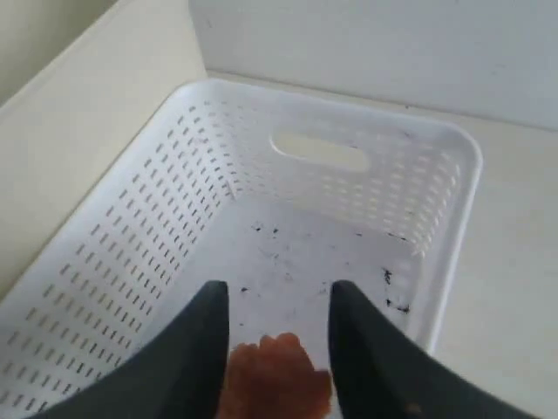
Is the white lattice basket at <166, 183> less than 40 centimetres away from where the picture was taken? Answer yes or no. Yes.
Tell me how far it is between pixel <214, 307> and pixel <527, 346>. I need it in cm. 17.7 centimetres.
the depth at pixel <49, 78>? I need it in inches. 6.0 inches.
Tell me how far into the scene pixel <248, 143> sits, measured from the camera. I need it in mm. 237 millimetres.
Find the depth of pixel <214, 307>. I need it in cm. 9.9 centimetres.
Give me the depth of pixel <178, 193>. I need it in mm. 231 millimetres.
